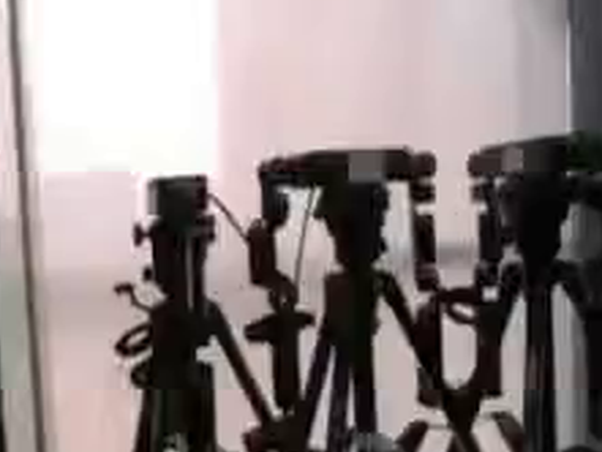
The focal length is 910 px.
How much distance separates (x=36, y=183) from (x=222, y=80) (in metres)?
0.41

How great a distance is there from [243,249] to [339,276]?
0.35m

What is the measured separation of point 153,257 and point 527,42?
0.95 m

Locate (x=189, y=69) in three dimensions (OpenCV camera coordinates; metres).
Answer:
(-0.214, -0.291, 1.712)

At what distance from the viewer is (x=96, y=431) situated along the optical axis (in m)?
1.56

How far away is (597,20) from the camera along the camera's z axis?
6.183 ft

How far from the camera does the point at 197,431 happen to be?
1.14 meters

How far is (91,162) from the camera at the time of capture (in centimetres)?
164.4

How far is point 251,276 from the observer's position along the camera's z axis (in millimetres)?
1276

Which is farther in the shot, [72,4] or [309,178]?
[72,4]

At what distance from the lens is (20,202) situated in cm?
148.8

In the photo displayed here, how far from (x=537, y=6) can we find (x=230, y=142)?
644mm

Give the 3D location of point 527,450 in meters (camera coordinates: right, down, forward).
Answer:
(0.312, 0.322, 1.361)

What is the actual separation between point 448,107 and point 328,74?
24.0 cm

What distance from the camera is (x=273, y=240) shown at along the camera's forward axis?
1305mm

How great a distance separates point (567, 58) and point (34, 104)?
1.02 m

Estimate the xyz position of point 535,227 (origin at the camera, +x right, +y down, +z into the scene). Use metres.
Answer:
(0.325, 0.006, 1.410)

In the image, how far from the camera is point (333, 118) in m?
1.79

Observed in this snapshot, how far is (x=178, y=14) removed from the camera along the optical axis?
1709mm

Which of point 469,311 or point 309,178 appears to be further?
point 469,311
